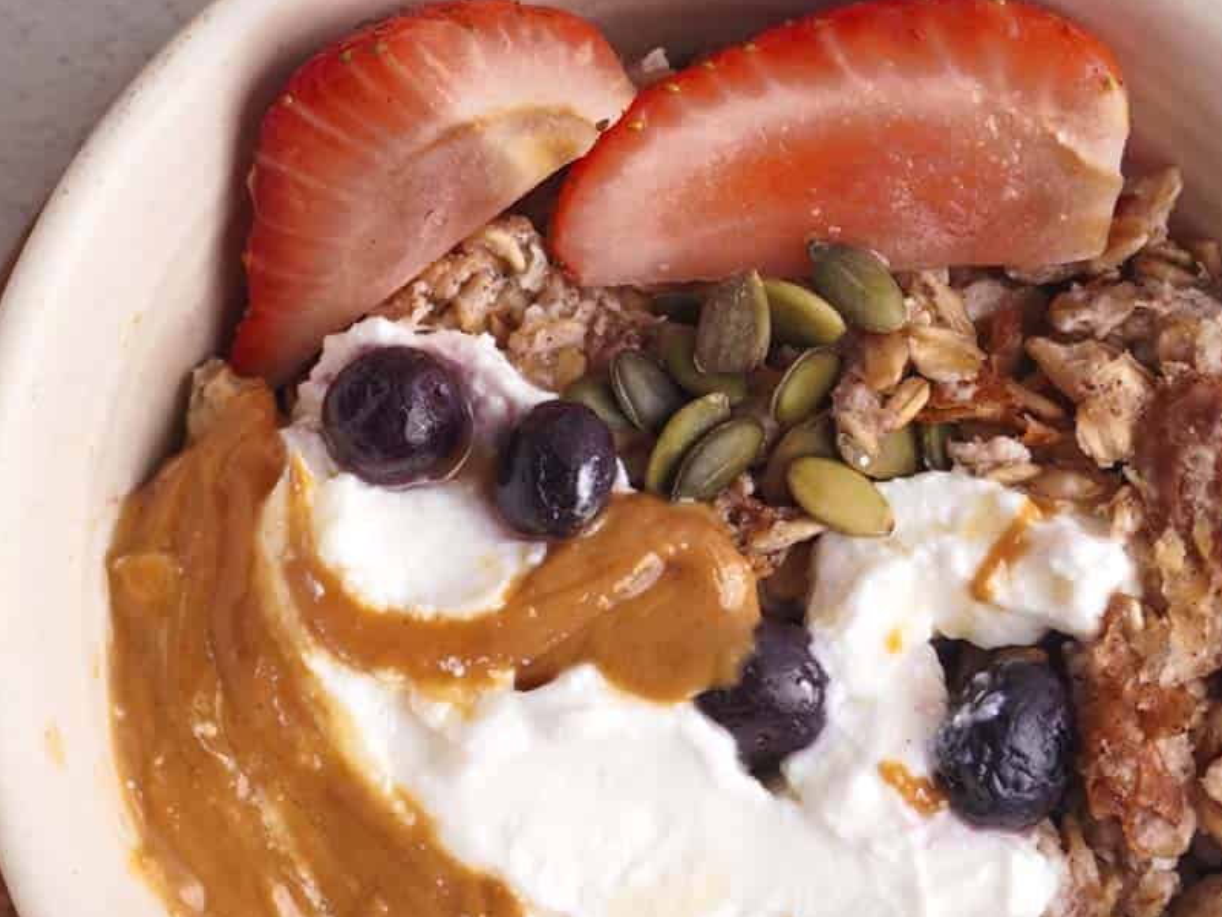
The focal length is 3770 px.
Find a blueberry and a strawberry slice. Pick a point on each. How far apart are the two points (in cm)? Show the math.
Blueberry: pixel (1008, 743), depth ≈ 32.6 cm
Strawberry slice: pixel (859, 146), depth ≈ 33.9 cm
Offset in the image plane ≈ 5.4 cm
Depth offset = 33.9 - 32.6 = 1.3 cm
Total distance = √(offset in the image plane² + depth offset²) = √(5.4² + 1.3²) = 5.6 cm
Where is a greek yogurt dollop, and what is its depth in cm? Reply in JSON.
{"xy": [712, 856], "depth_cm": 33.1}
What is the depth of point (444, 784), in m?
0.330
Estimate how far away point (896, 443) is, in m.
0.337
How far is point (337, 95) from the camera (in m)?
0.332
